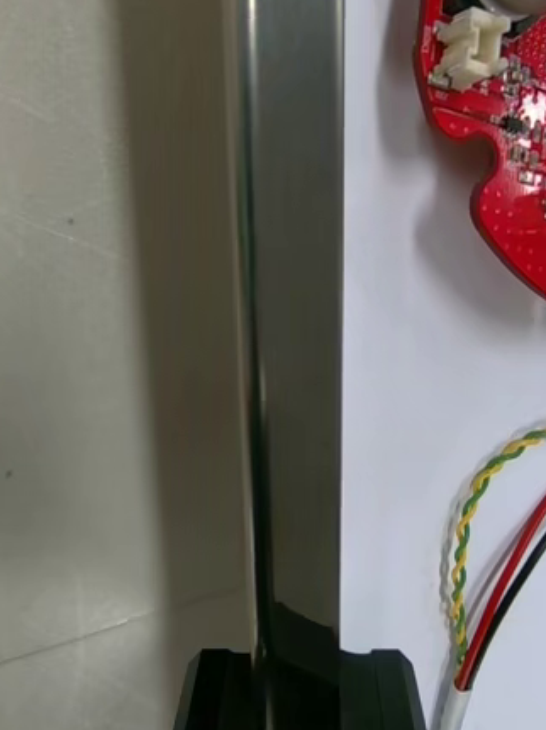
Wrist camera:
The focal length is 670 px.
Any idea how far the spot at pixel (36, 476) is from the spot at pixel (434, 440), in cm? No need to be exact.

about 7 cm

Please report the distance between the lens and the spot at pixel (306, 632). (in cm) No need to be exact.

about 9 cm

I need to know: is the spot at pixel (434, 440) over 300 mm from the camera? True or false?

false

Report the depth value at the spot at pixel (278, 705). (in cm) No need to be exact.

about 9 cm

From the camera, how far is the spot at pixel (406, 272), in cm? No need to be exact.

about 11 cm

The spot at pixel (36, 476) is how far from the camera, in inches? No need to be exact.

about 4 in

